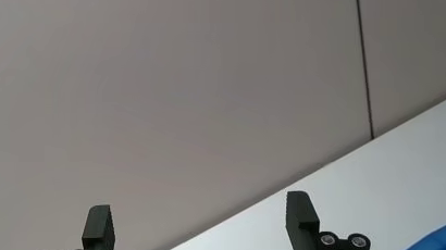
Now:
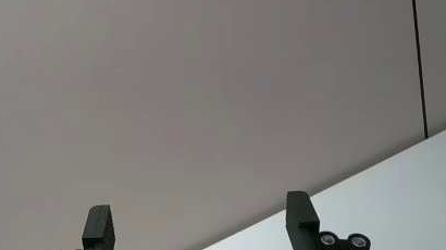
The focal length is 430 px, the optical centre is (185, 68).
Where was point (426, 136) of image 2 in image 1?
[373, 136]
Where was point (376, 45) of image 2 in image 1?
[325, 49]
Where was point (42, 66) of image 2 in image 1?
out of view
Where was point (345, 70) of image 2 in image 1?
[295, 73]
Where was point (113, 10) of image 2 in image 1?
[61, 14]
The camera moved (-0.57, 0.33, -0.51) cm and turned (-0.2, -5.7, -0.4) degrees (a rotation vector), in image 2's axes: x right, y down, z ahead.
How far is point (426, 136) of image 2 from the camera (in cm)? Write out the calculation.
Same point in image 1: (373, 136)
Lens distortion: small
Without the rotation = (373, 136) rotated by (0.2, 5.7, 0.4) degrees = (426, 139)
Parallax in y = 139 − 136 = 3 px, too small to triangulate
Depth by eye ≈ 55.5 cm
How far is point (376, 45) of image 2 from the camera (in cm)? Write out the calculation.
Same point in image 1: (325, 49)
Lens distortion: small
Without the rotation = (325, 49) rotated by (0.2, 5.7, 0.4) degrees = (374, 48)
Parallax in y = 48 − 45 = 3 px, too small to triangulate
Depth by eye ≈ 48.7 cm
